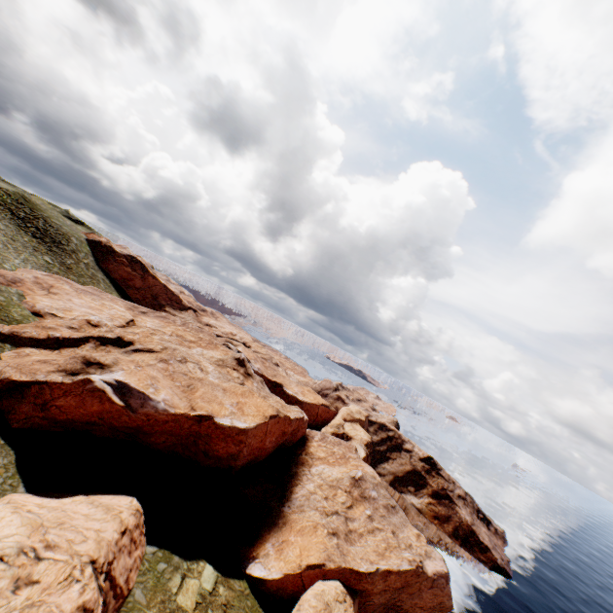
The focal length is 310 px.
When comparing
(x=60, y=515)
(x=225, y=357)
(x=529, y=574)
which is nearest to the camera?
(x=60, y=515)

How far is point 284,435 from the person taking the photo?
4366 cm

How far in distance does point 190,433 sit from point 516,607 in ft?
189

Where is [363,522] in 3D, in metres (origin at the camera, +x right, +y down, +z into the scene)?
(6.77, 25.98, 37.12)

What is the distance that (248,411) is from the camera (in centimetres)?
3685

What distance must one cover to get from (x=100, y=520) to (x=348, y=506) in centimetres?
2927

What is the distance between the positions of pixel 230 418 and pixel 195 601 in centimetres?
1449

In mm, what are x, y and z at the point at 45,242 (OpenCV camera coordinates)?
(-42450, -10211, 50283)

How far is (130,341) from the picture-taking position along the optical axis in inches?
1468

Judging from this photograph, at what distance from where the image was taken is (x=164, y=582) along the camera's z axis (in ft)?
71.6

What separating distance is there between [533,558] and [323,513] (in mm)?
67633

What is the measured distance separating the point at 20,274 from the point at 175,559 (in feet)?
122

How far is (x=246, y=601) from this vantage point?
25.2m

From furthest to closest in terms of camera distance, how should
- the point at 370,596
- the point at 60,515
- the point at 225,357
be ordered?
1. the point at 225,357
2. the point at 370,596
3. the point at 60,515

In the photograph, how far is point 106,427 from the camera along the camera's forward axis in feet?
89.6

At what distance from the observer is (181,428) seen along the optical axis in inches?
1204

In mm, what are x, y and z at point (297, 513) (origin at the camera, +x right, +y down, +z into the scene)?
(-1085, 23563, 35202)

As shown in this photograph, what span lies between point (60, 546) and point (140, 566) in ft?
24.8

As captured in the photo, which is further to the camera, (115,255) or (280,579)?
(115,255)

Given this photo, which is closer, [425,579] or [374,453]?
[425,579]

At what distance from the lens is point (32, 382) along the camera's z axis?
954 inches

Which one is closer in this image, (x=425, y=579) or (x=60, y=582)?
(x=60, y=582)

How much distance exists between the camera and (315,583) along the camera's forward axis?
87.9 feet
